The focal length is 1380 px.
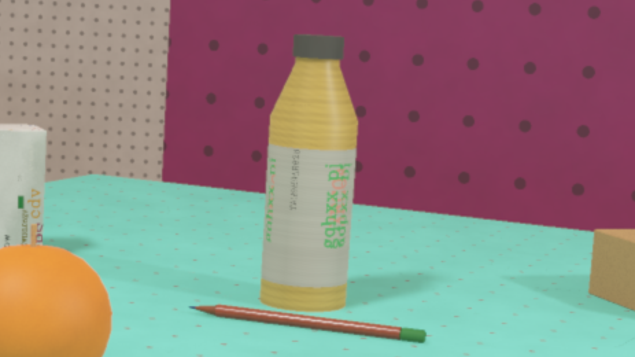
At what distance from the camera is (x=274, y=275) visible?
0.82 metres

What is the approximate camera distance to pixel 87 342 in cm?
58.8

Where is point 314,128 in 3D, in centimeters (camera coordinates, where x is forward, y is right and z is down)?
(79.9, -0.2, -2.9)

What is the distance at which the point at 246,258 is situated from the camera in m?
0.97

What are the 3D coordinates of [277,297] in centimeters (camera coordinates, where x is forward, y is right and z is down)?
(81.6, -2.4, 7.0)

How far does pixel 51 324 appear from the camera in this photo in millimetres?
576

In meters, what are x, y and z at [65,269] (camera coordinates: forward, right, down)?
(0.590, -0.109, 0.039)

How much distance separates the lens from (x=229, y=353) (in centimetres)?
70.5

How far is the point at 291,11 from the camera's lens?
57.65 inches

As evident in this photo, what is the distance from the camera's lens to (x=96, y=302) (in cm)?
59.4

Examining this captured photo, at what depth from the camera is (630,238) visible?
889 millimetres

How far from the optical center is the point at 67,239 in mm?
999
